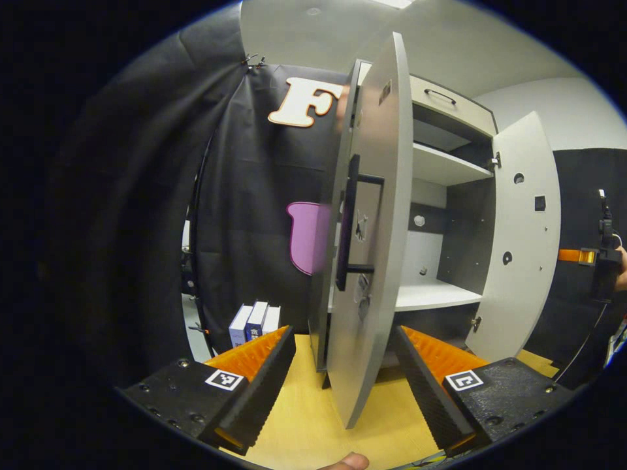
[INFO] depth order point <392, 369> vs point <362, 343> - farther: Point <392, 369>
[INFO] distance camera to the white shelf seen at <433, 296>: 20 inches
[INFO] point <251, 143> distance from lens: 27 inches
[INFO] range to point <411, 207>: 28 inches
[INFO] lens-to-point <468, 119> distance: 16 inches
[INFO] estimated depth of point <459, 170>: 20 inches
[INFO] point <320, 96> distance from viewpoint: 27 inches
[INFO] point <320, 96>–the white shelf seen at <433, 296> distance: 36 inches
